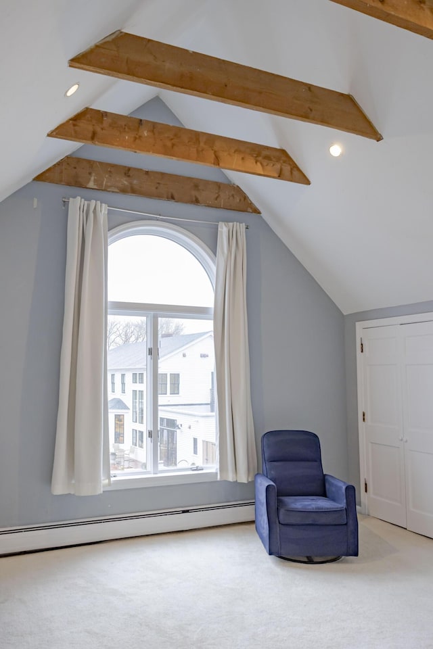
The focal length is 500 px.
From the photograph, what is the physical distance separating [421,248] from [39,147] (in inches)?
114

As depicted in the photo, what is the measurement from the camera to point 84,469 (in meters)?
3.90

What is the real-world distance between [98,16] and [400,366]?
365 cm

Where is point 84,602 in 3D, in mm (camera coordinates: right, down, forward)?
(-789, 1669, 3023)

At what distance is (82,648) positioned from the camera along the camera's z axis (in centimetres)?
253

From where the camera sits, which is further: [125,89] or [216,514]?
[216,514]

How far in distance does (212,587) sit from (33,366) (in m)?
2.10

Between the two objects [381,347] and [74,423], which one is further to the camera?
[381,347]

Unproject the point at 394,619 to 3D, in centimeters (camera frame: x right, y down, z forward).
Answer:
(99, 165, 281)

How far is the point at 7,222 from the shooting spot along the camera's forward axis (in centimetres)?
397

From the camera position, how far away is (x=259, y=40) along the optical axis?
3480mm

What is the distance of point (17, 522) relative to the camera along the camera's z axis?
3.84 metres

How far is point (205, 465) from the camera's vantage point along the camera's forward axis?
4.71 metres

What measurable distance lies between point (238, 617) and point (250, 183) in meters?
3.56

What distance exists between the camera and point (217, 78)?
9.75 feet

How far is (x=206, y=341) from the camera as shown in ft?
15.9

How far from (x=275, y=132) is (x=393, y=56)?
1.34 metres

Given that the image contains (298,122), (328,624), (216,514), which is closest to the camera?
(328,624)

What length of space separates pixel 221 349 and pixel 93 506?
1719mm

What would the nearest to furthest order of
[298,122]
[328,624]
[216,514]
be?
[328,624] < [298,122] < [216,514]

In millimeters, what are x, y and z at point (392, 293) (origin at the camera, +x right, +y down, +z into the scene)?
(1588, -284, 4547)

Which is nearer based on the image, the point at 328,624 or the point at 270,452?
the point at 328,624

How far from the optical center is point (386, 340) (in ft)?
15.6
